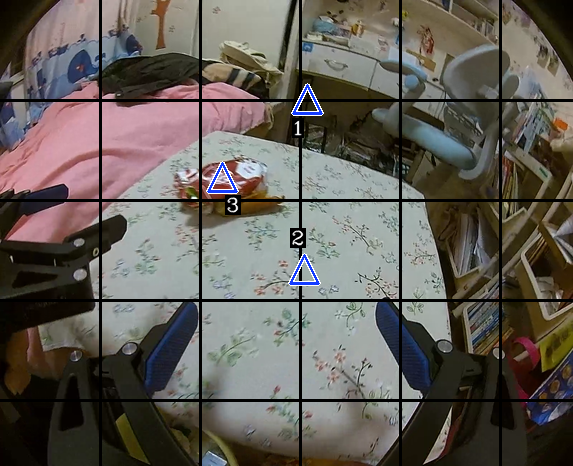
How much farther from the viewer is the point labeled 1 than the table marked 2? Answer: approx. 1.168 metres
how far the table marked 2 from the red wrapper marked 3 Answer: approx. 0.156 metres
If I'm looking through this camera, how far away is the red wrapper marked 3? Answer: approx. 0.270 metres
